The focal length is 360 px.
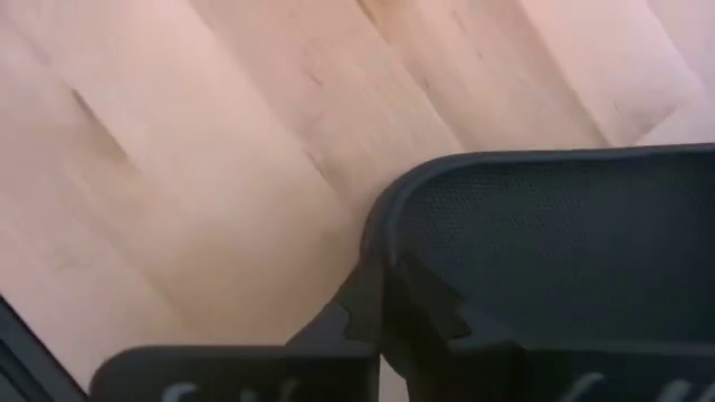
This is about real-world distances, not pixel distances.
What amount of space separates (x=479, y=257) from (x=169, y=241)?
10.4 cm

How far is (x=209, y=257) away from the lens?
119 millimetres

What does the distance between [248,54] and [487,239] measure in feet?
0.34

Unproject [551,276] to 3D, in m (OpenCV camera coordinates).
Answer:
(0.070, 0.026, 0.128)

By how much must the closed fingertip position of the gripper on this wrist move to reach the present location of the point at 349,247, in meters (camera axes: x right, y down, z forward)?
(-0.012, -0.003, 0.016)

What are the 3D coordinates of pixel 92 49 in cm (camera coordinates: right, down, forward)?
(-8.5, -5.0, 11.6)

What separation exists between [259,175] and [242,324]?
50 millimetres

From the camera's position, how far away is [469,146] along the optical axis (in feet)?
0.43

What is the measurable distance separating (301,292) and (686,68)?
174mm

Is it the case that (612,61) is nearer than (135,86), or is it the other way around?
(135,86)

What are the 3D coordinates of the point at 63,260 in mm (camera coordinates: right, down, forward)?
(-92, 18, 114)

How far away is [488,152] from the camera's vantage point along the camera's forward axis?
126 mm

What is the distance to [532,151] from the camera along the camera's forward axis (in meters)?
0.13

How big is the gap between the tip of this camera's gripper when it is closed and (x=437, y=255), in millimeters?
22

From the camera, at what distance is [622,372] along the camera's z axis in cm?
3.6

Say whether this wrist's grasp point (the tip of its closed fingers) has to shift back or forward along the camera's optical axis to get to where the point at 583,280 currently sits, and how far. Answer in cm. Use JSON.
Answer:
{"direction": "forward", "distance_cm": 2.0}

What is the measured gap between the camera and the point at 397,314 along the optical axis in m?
0.09

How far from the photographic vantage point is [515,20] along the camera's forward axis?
135 millimetres

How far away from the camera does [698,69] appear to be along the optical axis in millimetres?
144

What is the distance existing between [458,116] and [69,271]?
14.0 centimetres

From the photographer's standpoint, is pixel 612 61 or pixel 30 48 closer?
pixel 30 48

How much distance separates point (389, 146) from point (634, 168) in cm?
9.0

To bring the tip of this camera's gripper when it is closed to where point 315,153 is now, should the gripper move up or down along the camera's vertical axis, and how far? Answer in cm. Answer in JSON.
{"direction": "up", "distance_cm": 3.5}

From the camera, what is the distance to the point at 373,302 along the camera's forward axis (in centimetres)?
7.3
